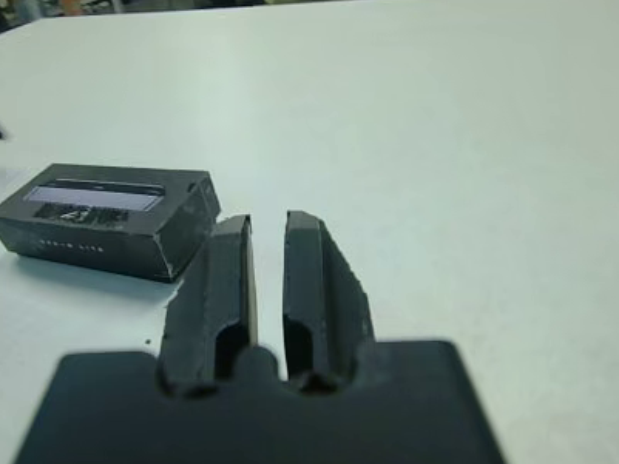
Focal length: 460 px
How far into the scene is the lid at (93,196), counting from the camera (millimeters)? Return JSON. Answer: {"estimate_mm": 234}
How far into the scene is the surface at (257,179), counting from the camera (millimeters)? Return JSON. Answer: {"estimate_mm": 287}
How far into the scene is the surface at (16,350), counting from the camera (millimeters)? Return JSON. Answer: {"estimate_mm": 188}
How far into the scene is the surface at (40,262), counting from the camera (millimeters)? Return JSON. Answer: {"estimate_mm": 237}
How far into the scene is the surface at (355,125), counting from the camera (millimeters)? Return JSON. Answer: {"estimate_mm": 332}
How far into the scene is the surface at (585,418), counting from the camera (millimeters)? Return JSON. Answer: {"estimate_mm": 147}
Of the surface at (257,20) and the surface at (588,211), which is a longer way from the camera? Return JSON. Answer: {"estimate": "surface at (257,20)"}
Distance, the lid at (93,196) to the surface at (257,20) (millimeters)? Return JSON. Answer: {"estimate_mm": 475}
